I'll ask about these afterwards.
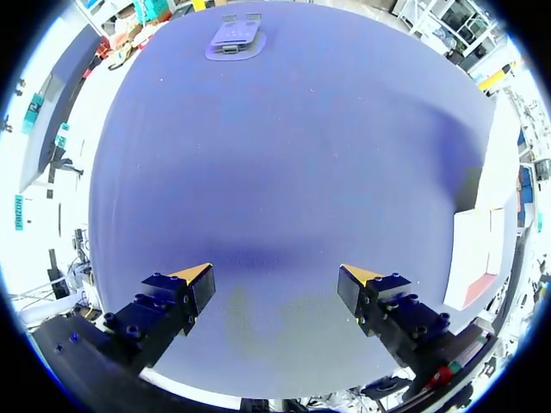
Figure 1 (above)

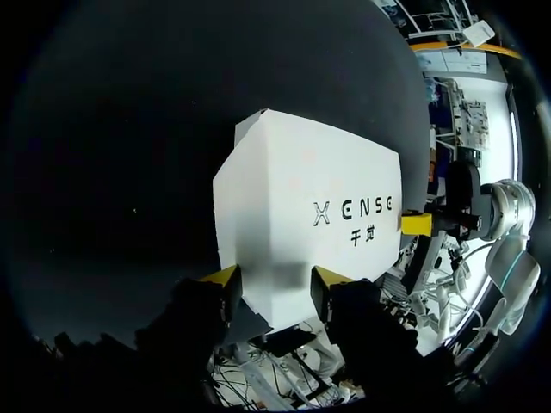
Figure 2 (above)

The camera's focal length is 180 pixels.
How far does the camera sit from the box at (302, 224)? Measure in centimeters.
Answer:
~11.6 centimetres.
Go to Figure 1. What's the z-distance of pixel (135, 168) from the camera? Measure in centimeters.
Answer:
~16.3 centimetres.
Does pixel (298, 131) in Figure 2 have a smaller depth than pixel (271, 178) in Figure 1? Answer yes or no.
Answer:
Yes.
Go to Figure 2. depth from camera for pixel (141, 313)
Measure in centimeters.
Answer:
~10.5 centimetres.
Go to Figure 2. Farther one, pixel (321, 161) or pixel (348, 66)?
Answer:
Pixel (348, 66).
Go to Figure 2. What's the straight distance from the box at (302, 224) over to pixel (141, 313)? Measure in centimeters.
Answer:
~16.2 centimetres.
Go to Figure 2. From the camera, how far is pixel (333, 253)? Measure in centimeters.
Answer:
~13.6 centimetres.
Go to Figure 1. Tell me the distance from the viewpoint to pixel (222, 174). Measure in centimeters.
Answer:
~16.4 centimetres.
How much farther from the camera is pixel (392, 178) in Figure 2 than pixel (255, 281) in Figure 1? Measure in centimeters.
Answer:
3.2 centimetres.
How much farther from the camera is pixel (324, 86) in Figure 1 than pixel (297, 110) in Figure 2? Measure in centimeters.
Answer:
2.7 centimetres.
